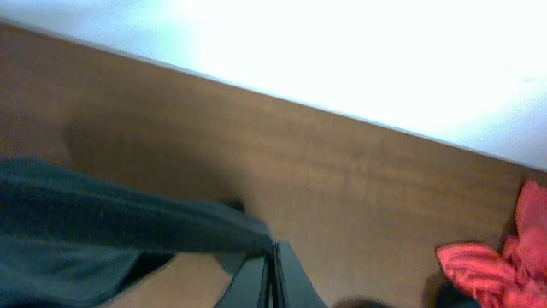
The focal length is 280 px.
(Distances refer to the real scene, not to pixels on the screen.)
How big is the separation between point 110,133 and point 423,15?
0.451m

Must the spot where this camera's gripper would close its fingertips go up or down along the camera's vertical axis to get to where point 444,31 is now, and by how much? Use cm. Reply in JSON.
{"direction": "up", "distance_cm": 17.3}

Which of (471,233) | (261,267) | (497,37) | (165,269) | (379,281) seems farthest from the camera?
(471,233)

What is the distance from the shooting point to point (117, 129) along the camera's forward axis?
43.3 cm

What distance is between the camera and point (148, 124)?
444 millimetres

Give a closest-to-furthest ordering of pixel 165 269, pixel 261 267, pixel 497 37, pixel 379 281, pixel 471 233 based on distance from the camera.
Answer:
pixel 261 267 → pixel 497 37 → pixel 165 269 → pixel 379 281 → pixel 471 233

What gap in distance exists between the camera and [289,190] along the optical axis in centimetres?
44.0

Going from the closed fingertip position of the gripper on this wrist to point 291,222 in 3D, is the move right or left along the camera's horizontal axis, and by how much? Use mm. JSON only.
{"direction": "right", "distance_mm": 32}

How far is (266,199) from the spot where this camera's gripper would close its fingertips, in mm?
336

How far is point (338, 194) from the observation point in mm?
449

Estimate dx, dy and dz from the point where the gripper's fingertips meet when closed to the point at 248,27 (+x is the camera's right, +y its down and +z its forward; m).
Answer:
(-0.030, -0.201, 0.271)

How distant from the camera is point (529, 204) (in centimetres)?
48.5

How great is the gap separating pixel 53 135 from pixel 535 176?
0.839 meters

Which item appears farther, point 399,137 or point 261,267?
point 399,137

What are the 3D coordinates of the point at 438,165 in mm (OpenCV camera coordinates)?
(303, 22, 497)

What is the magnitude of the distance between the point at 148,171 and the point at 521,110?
55.9 centimetres

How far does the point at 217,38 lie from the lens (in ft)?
1.300

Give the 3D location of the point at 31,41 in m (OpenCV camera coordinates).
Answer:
(-0.405, -0.189, 0.464)

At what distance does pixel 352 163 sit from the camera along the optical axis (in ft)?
1.550

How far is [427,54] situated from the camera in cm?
34.5

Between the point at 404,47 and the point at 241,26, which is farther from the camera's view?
the point at 241,26

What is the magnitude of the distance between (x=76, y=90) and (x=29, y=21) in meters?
0.137

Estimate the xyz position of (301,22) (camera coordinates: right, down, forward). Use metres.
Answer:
(0.037, -0.161, 0.341)

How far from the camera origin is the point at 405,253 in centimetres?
42.9

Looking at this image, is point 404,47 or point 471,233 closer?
point 404,47

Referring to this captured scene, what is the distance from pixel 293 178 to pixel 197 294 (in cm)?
21.6

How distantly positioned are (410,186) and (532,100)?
0.201 meters
